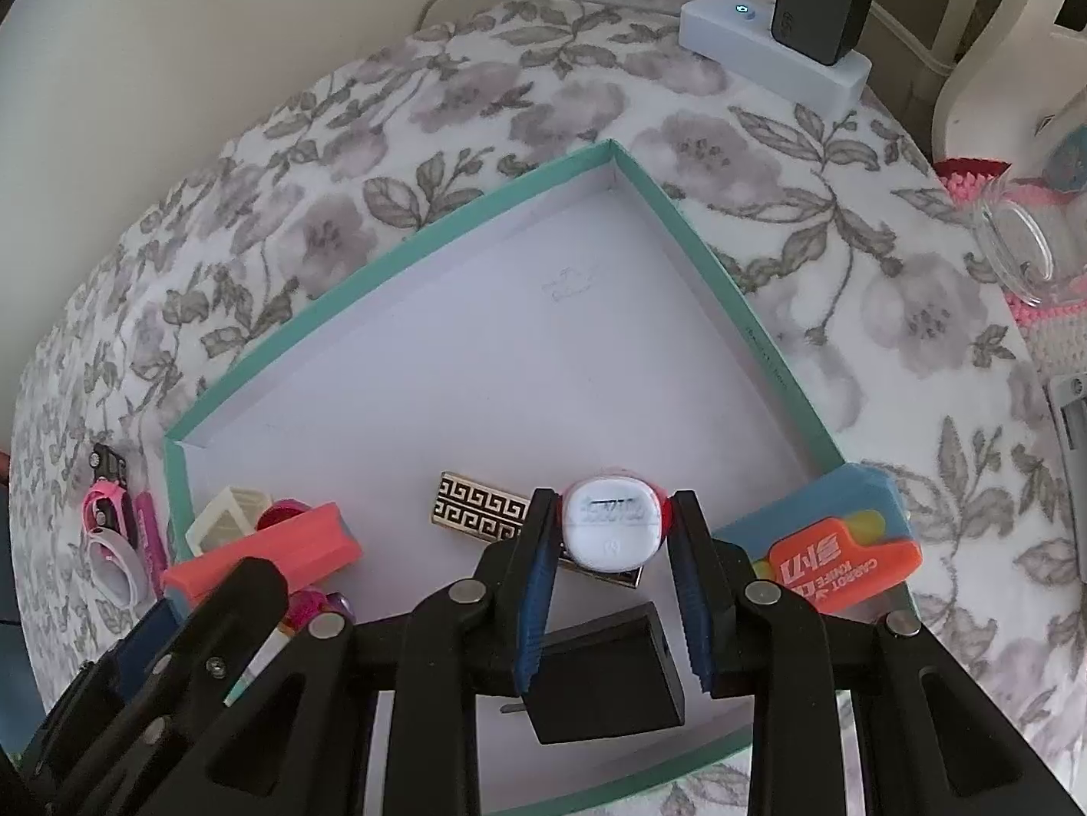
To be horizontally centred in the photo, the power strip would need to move left.
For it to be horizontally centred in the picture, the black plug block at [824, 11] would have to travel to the left.
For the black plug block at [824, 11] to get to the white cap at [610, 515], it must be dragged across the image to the left.
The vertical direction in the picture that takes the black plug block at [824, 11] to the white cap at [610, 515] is down.
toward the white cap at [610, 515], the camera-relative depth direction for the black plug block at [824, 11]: closer
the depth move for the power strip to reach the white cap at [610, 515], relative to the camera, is closer
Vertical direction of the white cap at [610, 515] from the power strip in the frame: down
